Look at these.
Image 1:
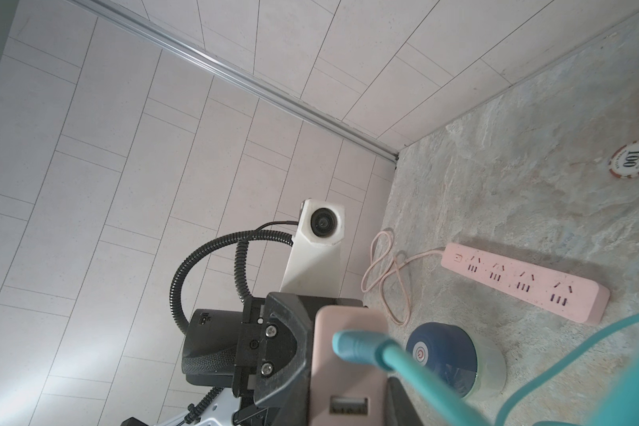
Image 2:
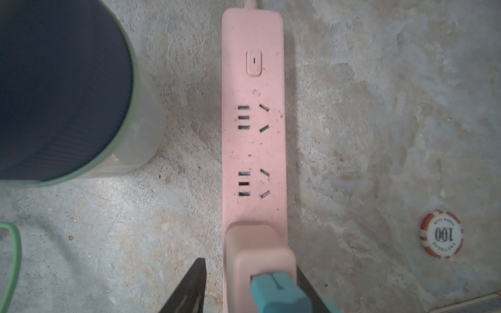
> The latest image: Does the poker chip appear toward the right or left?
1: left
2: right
2
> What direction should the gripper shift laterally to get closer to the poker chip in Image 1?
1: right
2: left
1
